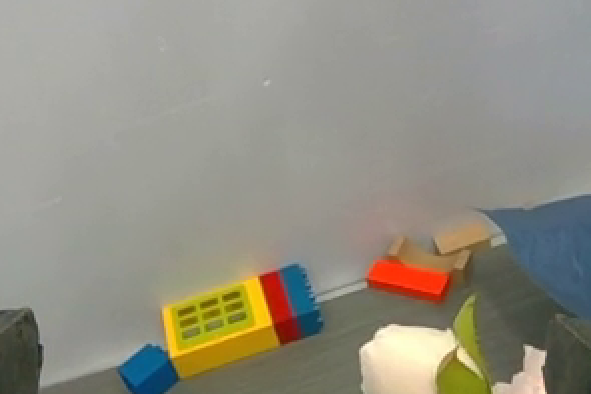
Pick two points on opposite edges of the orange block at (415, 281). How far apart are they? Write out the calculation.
Physical size: about 7.6 cm
Endpoints: (369, 271), (448, 289)
Size in pixels = sqrt((448 - 369)^2 + (289 - 271)^2) = 81 px
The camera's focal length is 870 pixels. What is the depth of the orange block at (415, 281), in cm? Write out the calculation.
Distance = focal length * physical size / size in pixels = 870 * 7.6 / 81 = 81.6 cm
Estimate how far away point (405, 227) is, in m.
0.834
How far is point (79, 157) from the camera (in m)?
0.702
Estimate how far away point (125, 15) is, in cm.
63.6
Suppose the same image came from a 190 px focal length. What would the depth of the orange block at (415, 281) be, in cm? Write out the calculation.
Distance = focal length * physical size / size in pixels = 190 * 7.6 / 81 = 17.8 cm
